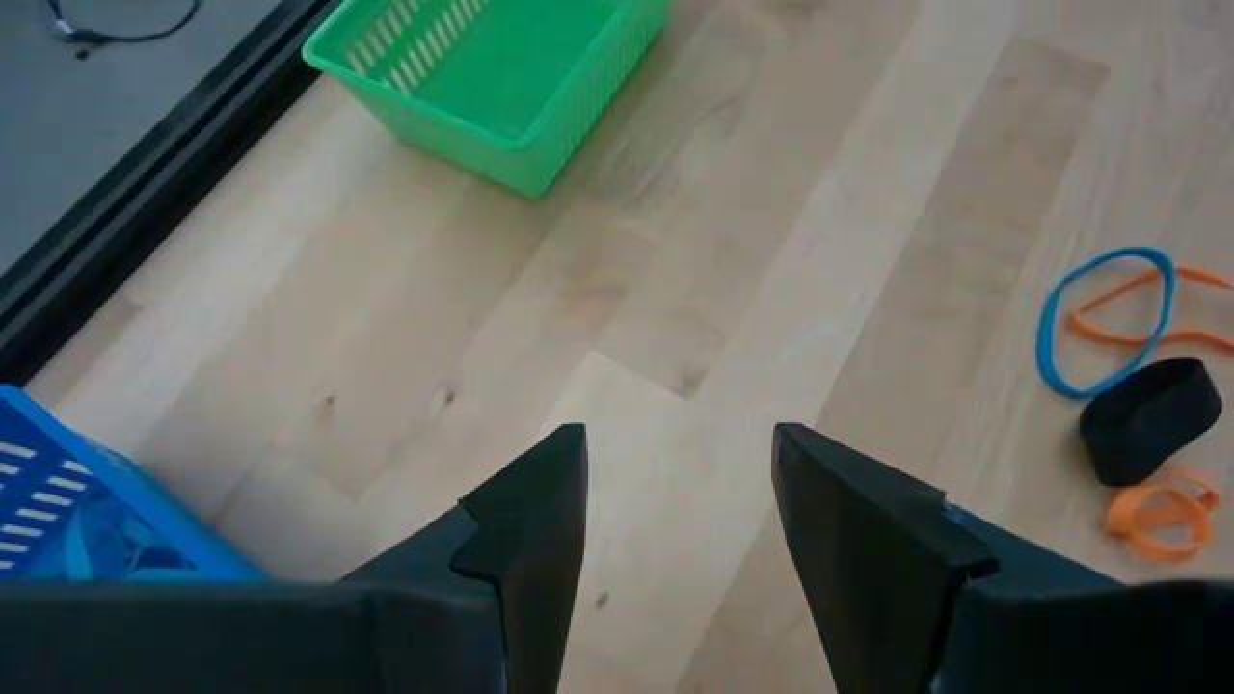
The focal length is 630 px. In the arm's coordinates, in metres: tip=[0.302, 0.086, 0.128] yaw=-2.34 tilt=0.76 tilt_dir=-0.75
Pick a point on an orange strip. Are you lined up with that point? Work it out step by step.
Orange strip: pixel (1132, 521)
Spot straight below the gripper: (658, 550)
Gap right in the image: about 0.169 m
Gap up in the image: about 0.008 m
Image right, in the arm's axes = (cos(yaw), sin(yaw)) = (cos(-2.34), sin(-2.34)) = (-0.696, -0.718)
Image up, in the arm's axes = (-sin(yaw), cos(yaw)) = (0.718, -0.696)
Move = gap right * image right + gap up * image up = 0.169 * (-0.696, -0.718) + 0.008 * (0.718, -0.696) = (-0.112, -0.127) m
Goal = tip + move = (0.302, 0.086) + (-0.112, -0.127) = (0.190, -0.041) m
Distance to move = sqrt((-0.112)^2 + (-0.127)^2) = 0.169 m
Lined up (within 0.02 m)? 0.169 >= 0.02, so no
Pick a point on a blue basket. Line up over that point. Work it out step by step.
Blue basket: pixel (97, 527)
Spot straight below the gripper: (658, 550)
Gap right in the image: about -0.211 m
Gap up in the image: about 0.006 m
Image right, in the arm's axes = (cos(yaw), sin(yaw)) = (cos(-2.34), sin(-2.34)) = (-0.696, -0.718)
Image up, in the arm's axes = (-sin(yaw), cos(yaw)) = (0.718, -0.696)
Move = gap right * image right + gap up * image up = -0.211 * (-0.696, -0.718) + 0.006 * (0.718, -0.696) = (0.151, 0.147) m
Goal = tip + move = (0.302, 0.086) + (0.151, 0.147) = (0.453, 0.233) m
Distance to move = sqrt(0.151^2 + 0.147^2) = 0.211 m
Lined up before moving (within 0.02 m)? 0.211 >= 0.02, so no
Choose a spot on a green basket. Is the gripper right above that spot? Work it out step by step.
Green basket: pixel (486, 76)
Spot straight below the gripper: (658, 550)
Gap right in the image: about -0.083 m
Gap up in the image: about 0.230 m
Image right, in the arm's axes = (cos(yaw), sin(yaw)) = (cos(-2.34), sin(-2.34)) = (-0.696, -0.718)
Image up, in the arm's axes = (-sin(yaw), cos(yaw)) = (0.718, -0.696)
Move = gap right * image right + gap up * image up = -0.083 * (-0.696, -0.718) + 0.230 * (0.718, -0.696) = (0.223, -0.100) m
Goal = tip + move = (0.302, 0.086) + (0.223, -0.100) = (0.525, -0.014) m
Distance to move = sqrt(0.223^2 + (-0.100)^2) = 0.244 m
Lined up (within 0.02 m)? 0.244 >= 0.02, so no
